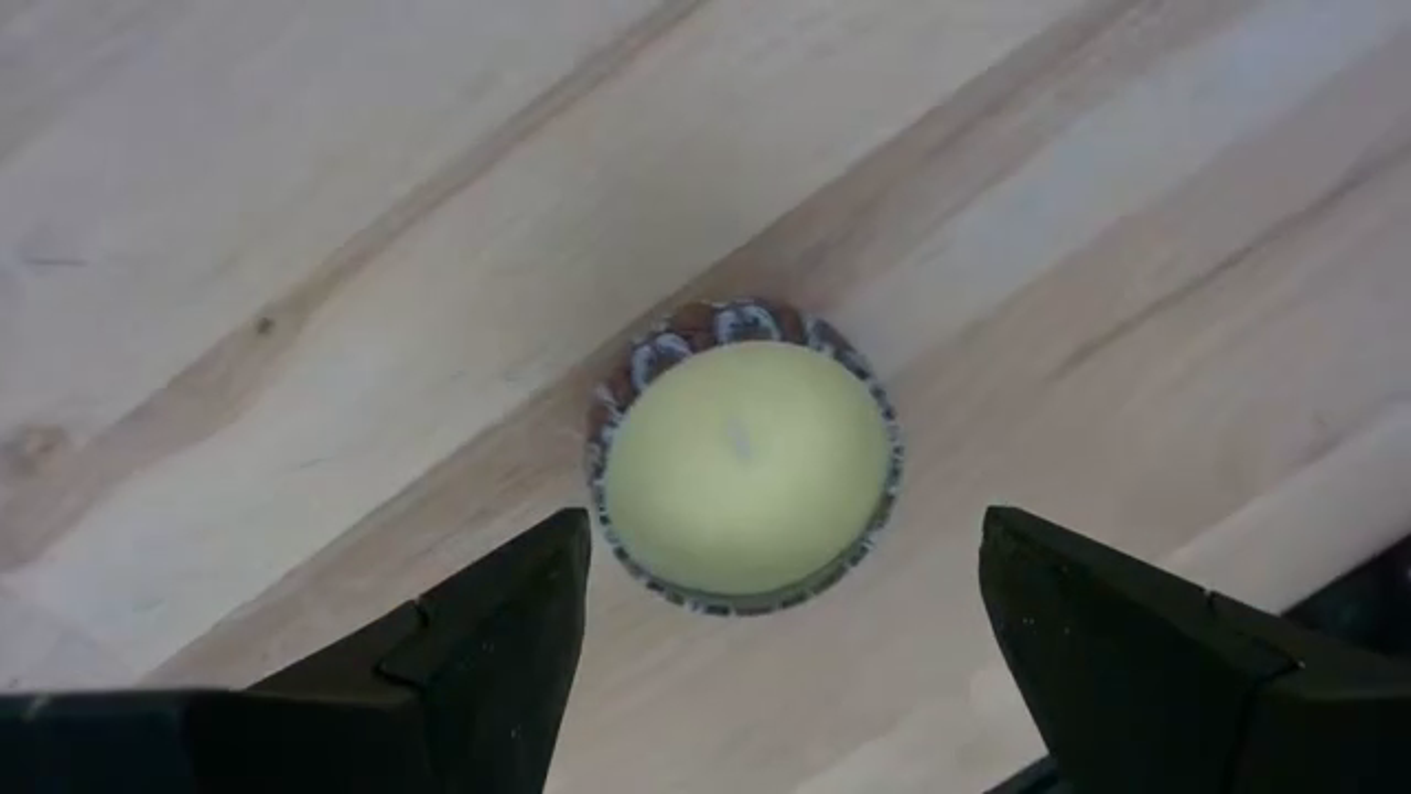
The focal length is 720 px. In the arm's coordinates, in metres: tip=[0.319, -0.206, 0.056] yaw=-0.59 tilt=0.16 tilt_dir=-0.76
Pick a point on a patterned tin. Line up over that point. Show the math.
Patterned tin: at (746, 468)
Where the gripper would land: (738, 446)
Offset right in the image ≈ 0.001 m
Offset up in the image ≈ -0.005 m
Image right, in the arm's axes = (cos(yaw), sin(yaw)) = (cos(-0.59), sin(-0.59)) = (0.831, -0.556)
Image up, in the arm's axes = (-sin(yaw), cos(yaw)) = (0.556, 0.831)
Move = offset right * image right + offset up * image up = 0.001 * (0.831, -0.556) + (-0.005) * (0.556, 0.831) = (-0.002, -0.005) m
Target = tip + move = (0.319, -0.206) + (-0.002, -0.005) = (0.317, -0.211) m
Length of the move = sqrt((-0.002)^2 + (-0.005)^2) = 0.005 m
Lined up before the move (within 0.02 m)? 0.005 < 0.02, so yes
